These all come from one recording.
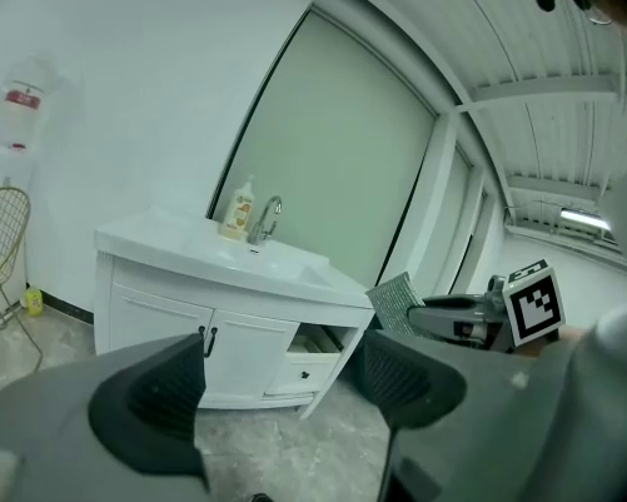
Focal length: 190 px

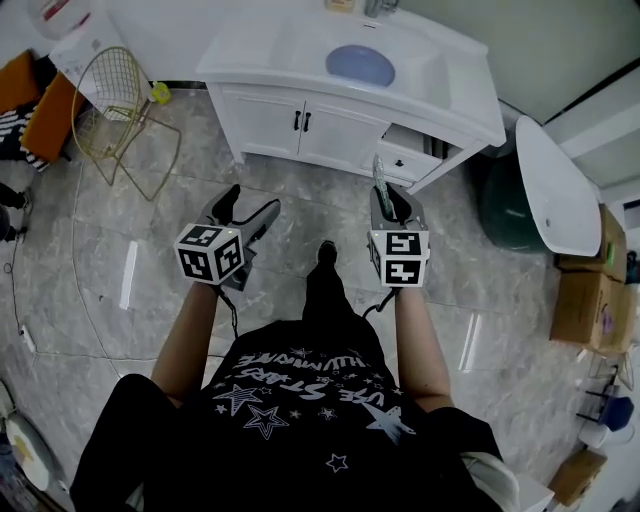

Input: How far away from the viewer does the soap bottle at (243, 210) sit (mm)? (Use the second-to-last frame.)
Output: 778 mm
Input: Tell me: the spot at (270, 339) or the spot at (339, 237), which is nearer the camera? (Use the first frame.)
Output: the spot at (270, 339)
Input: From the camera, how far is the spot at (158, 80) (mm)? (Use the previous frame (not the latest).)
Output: 486 mm
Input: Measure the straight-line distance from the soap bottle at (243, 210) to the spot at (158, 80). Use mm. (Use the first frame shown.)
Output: 770 mm
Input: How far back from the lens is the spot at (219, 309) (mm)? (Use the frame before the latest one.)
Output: 468 mm
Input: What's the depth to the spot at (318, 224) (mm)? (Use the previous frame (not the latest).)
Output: 1215 mm
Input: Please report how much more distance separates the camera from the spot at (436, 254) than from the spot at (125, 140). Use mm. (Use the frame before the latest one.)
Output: 1413 mm
